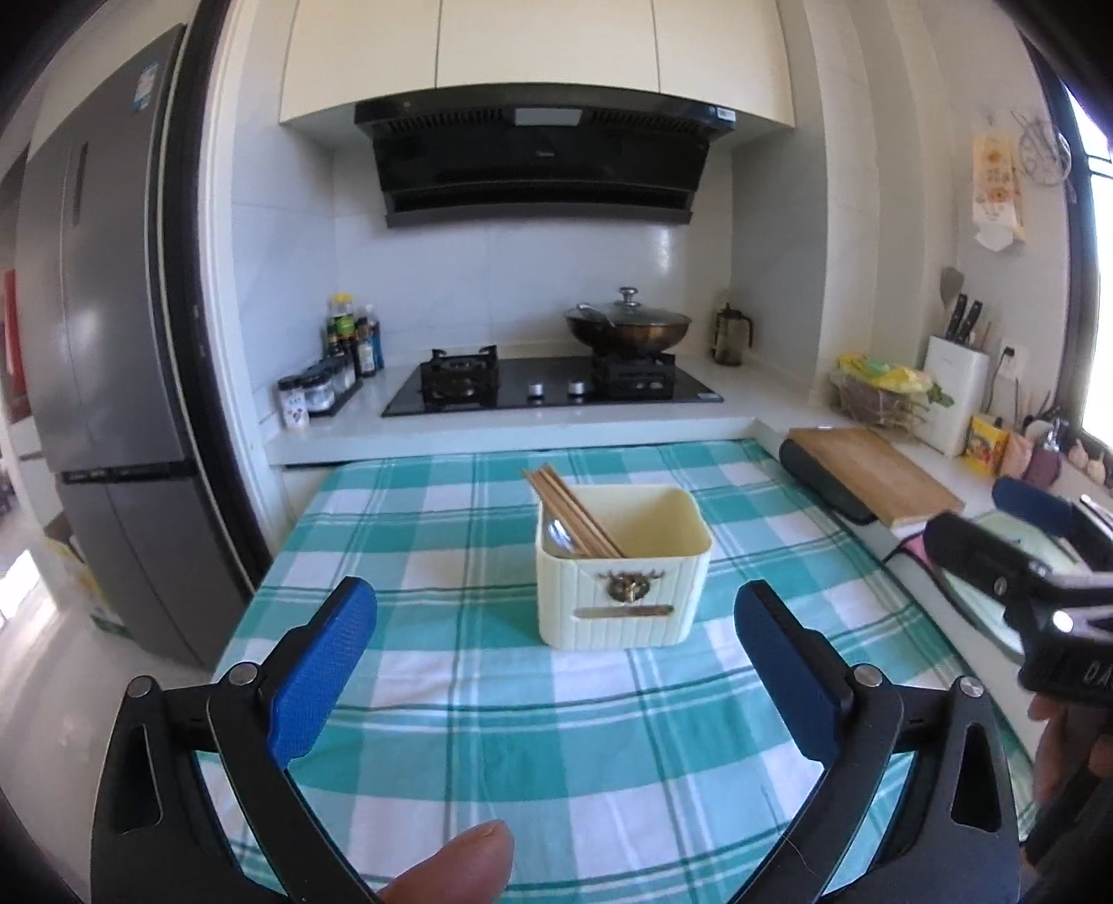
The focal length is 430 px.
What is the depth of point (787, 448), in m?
0.71
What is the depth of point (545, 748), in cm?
31.0
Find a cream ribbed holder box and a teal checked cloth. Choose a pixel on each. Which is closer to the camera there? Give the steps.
Cream ribbed holder box: at (643, 597), depth: about 37.4 cm
Teal checked cloth: at (635, 773), depth: about 28.4 cm
Compare the depths: 28.4 < 37.4
Closer to the camera: teal checked cloth
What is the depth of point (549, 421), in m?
0.82
